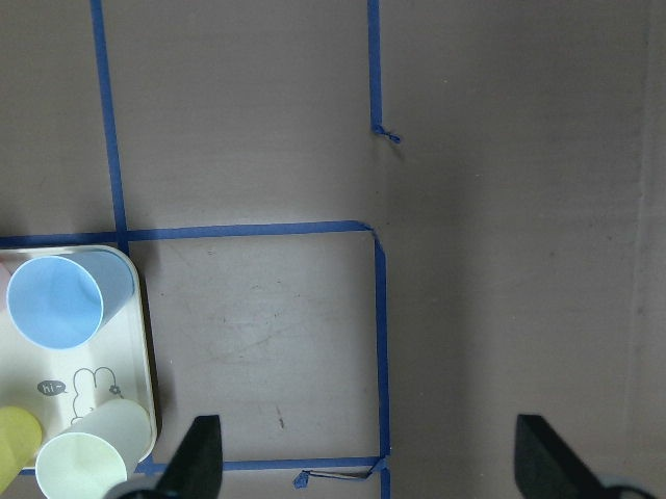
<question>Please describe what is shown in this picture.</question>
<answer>The picture shows a brownish-grey surface marked with strips of blue tape, a white tray holding pastel-coloured cups at the lower left, and two dark gripper fingers at the bottom edge.</answer>
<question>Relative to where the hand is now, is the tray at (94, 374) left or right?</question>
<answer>left</answer>
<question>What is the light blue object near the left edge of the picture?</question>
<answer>It is a cup lying on its side.</answer>
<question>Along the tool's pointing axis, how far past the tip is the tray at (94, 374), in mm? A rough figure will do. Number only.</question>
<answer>303</answer>
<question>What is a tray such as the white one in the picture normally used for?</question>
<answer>It is normally used for holding, carrying or serving items.</answer>
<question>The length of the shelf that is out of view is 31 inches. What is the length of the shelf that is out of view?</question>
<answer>The shelf is 31 inches long.</answer>
